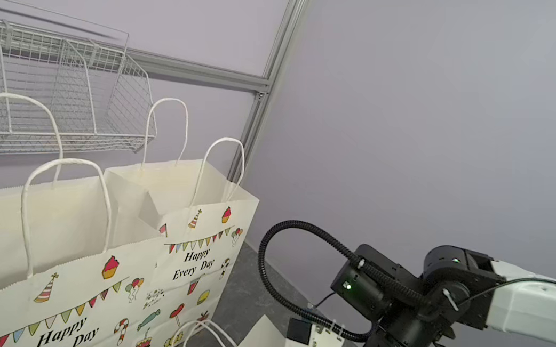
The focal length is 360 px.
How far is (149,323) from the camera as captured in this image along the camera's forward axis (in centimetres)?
50.1

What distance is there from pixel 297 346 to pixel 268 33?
28.38 inches

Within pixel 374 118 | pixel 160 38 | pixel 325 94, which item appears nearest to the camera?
pixel 160 38

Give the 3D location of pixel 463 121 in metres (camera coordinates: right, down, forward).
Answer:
(0.355, -0.096, 0.733)

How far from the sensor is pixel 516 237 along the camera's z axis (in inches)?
27.41

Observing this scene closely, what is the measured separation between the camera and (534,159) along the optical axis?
676 millimetres

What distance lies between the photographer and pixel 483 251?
2.382 feet

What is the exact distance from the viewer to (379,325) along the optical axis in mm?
421

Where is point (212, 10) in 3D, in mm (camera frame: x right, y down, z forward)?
(-141, -324, 745)

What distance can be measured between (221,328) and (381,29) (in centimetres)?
68.2

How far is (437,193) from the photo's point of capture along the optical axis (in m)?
0.764

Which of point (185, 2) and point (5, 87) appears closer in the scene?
point (5, 87)

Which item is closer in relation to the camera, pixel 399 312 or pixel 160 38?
pixel 399 312

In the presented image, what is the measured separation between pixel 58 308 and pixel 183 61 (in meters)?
0.534

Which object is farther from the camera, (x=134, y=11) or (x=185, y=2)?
(x=185, y=2)

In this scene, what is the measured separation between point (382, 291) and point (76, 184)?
0.395 meters

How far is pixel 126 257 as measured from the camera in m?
0.383

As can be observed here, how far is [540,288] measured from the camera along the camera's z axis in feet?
1.236

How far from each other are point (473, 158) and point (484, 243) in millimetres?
152

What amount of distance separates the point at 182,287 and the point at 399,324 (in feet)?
1.012

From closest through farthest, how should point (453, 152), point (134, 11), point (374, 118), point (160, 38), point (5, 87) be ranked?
point (5, 87)
point (134, 11)
point (160, 38)
point (453, 152)
point (374, 118)

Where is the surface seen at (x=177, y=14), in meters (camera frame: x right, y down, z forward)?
(-0.200, -0.296, 0.689)

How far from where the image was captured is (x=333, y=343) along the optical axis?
1.393 feet
